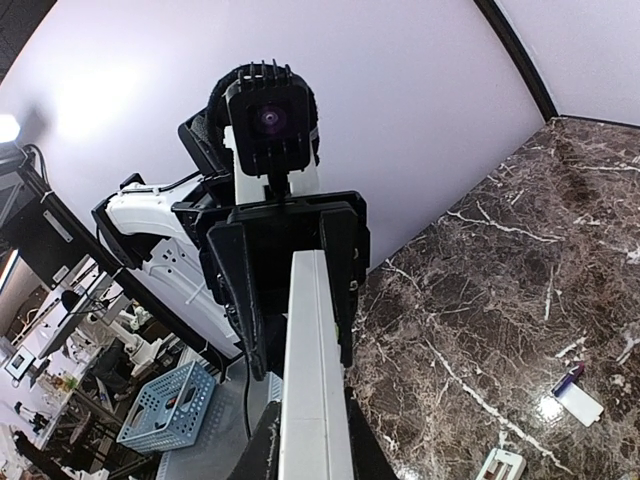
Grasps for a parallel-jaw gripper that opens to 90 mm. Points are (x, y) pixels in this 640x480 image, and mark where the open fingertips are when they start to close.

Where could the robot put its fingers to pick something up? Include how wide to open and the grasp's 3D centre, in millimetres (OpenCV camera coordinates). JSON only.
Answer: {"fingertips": [[560, 371], [579, 389]], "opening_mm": 32, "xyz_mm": [259, 140, 255]}

